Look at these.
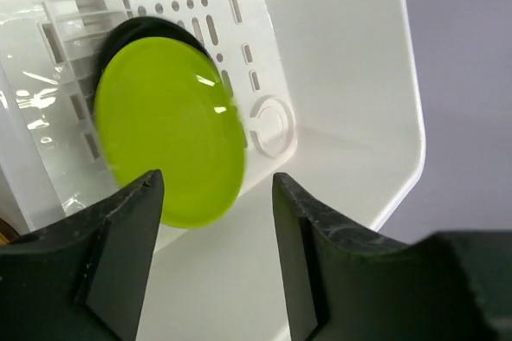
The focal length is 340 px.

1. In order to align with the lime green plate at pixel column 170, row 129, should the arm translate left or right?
left
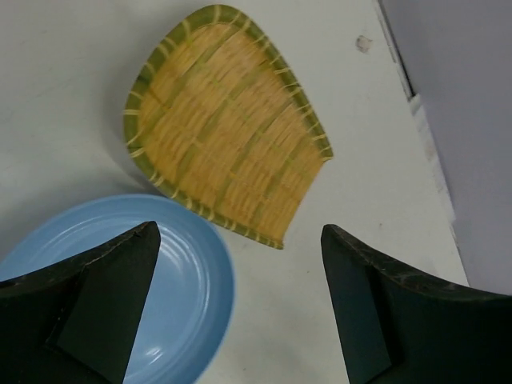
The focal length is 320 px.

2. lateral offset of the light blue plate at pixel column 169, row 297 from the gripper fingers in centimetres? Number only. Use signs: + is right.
-6.9
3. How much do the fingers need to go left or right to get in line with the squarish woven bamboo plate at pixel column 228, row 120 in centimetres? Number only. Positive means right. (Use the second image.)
-1.6
